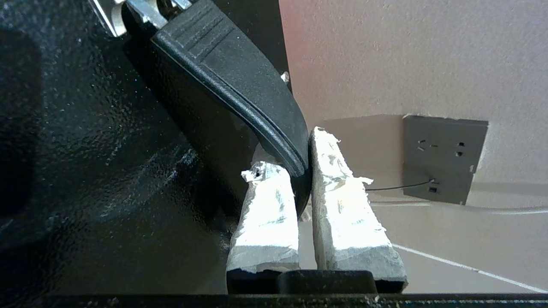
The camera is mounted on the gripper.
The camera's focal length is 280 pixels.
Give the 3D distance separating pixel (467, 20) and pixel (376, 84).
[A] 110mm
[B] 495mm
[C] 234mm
[A] 110mm
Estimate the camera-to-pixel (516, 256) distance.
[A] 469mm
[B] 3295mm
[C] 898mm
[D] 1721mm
[A] 469mm
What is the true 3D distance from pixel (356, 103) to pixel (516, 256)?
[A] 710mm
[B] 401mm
[B] 401mm
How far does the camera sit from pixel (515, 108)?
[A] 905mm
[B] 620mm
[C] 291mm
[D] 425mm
[C] 291mm
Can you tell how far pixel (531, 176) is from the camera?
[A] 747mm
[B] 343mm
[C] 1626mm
[B] 343mm
